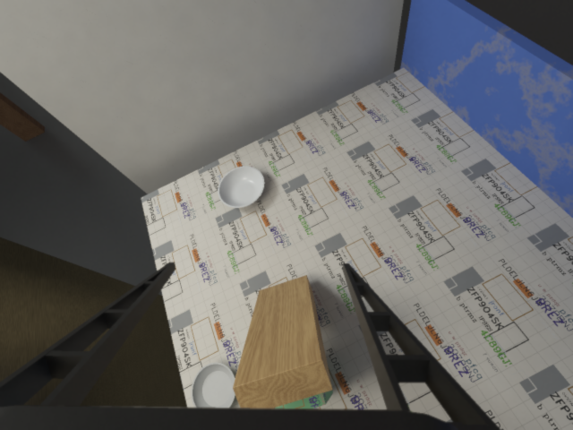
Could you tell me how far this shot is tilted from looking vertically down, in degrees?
29
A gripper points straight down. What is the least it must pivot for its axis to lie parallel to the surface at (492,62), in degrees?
0
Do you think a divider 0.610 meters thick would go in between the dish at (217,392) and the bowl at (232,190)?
No.
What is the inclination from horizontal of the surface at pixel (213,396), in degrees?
0
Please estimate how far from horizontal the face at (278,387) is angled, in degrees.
35
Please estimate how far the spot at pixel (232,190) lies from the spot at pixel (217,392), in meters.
0.393
